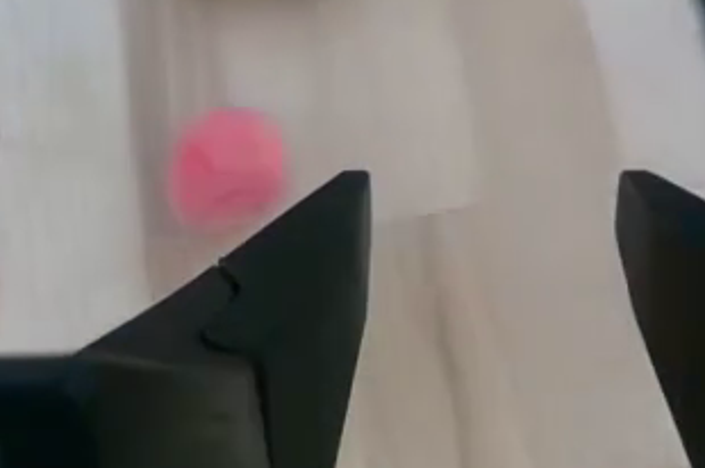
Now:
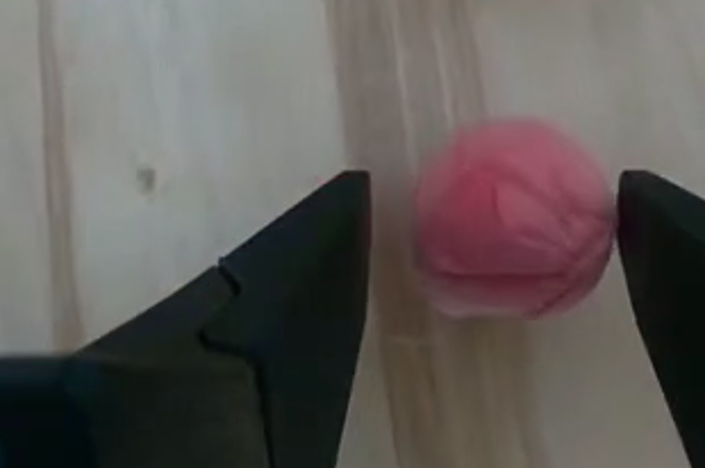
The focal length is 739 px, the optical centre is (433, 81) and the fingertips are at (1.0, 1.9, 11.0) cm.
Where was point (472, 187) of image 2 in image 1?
[216, 152]
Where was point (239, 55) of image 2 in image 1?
[61, 61]
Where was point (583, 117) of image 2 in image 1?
[289, 108]
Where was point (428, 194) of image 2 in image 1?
[185, 155]
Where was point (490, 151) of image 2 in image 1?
[228, 128]
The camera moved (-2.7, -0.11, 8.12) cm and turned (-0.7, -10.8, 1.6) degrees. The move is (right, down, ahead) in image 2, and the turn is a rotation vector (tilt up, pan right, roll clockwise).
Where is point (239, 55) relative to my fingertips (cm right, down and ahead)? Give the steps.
In image 1: (61, 61)
Lens distortion: small, but the shift is too small to rely on once the turn is undone
Depth ~ 12.4 cm
Right of the camera = (x - centre x) * depth / focal length = (239 - 433) * 12.4 / 739 = -3.3 cm
Down from the camera = (y - centre y) * depth / focal length = (55 - 81) * 12.4 / 739 = -0.4 cm
From the fingertips = (right, down, depth) - fingertips = (-3.3, -0.4, 12.4) - (1.0, 1.9, 11.0) = (-4.3, -2.3, 1.4) cm
Between the fingers? no
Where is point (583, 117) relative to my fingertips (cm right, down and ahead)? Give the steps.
In image 1: (289, 108)
Lens distortion: small
Without the rotation = (289, 108) rotated by (0.7, 10.8, -1.6) degrees = (431, 101)
Parallax in x = 431 - 583 = -152 px
Pixels from centre = 431 - 433 = -2 px
Depth = (focal length * move right - pixels from centre * move ahead) / parallax = (739 * (-2.7) - (-2) * 8.12) / (-152) = (-1995.3 - (-16.24)) / (-152) = -1979.06 / (-152) = 13.0 cm
Right of the camera = (x - centre x) * depth / focal length = (583 - 433) * 13.0 / 739 = 2.6 cm
Down from the camera = (y - centre y) * depth / focal length = (117 - 81) * 13.0 / 739 = 0.6 cm
From the fingertips = (right, down, depth) - fingertips = (2.6, 0.6, 13.0) - (1.0, 1.9, 11.0) = (1.6, -1.3, 2.0) cm
Between the fingers? no
